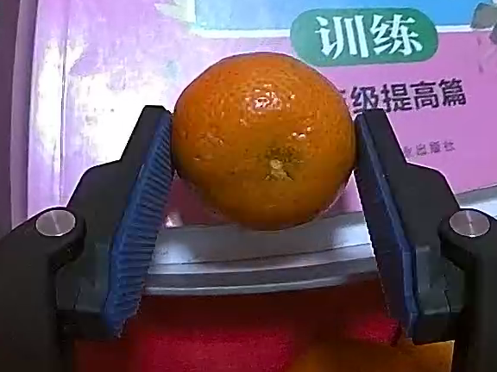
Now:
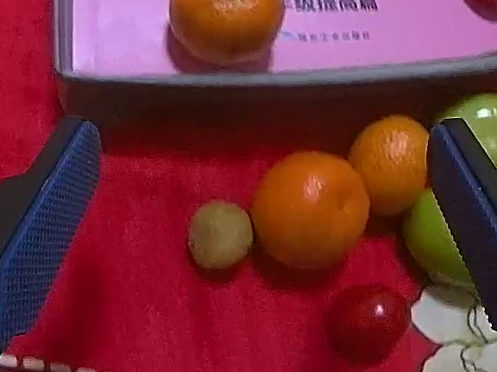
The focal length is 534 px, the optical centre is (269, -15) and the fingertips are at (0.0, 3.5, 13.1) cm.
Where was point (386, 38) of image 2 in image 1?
[476, 148]
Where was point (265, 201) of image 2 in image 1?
out of view
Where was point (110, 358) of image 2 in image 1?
out of view
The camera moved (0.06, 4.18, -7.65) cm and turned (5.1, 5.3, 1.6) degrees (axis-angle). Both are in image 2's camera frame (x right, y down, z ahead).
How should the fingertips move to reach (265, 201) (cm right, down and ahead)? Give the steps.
In image 1: out of view, so can't triangulate
Estimated depth ≈ 16.5 cm
Right of the camera ≈ -0.1 cm
Down from the camera ≈ 7.1 cm
From the fingertips = (right, down, depth) - fingertips = (-0.1, 7.1, 16.5) - (0.0, 3.5, 13.1) = (-0.1, 3.6, 3.4) cm
Between the fingers? no
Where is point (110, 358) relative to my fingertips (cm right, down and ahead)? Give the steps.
In image 1: out of view, so can't triangulate
Estimated depth ≈ 13.6 cm
Right of the camera ≈ -5.2 cm
Down from the camera ≈ 12.1 cm
From the fingertips = (right, down, depth) - fingertips = (-5.2, 12.1, 13.6) - (0.0, 3.5, 13.1) = (-5.2, 8.6, 0.5) cm
Between the fingers? no
